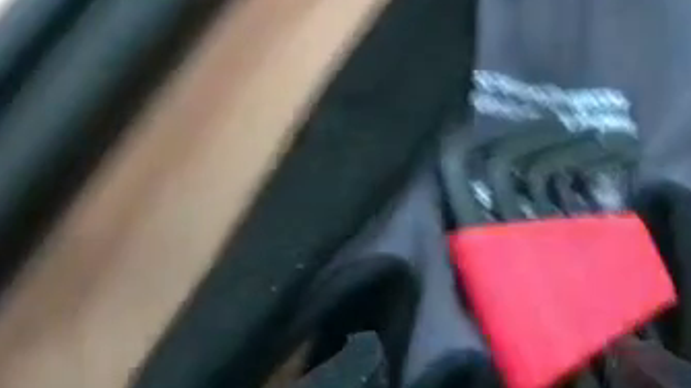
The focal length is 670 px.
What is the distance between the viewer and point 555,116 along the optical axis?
0.124 m

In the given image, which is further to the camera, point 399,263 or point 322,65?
point 322,65

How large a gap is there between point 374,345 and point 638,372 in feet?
0.129

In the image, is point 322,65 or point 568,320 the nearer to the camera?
point 568,320

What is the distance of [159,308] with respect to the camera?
120 millimetres

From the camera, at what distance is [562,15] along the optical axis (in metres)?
0.129

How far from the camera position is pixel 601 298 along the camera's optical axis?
4.25 inches

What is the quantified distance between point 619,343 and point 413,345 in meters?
0.034

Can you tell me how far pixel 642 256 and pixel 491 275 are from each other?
1.12 inches

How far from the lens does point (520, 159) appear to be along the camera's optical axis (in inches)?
4.70

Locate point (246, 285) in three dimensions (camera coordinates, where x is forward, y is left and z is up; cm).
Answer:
(10.9, 1.5, -1.5)

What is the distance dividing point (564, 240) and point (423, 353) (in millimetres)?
31

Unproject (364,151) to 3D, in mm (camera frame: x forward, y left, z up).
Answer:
(119, -4, 7)

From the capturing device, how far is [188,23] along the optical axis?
130mm

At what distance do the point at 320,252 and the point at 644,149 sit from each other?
2.53 inches

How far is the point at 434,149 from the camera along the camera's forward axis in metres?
0.121

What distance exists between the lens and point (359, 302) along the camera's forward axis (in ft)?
0.359

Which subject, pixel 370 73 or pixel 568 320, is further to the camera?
pixel 370 73

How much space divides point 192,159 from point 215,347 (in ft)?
0.123

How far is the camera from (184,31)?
5.15 inches

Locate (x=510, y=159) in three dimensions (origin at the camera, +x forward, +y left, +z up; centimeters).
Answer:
(11.9, -3.0, 0.6)
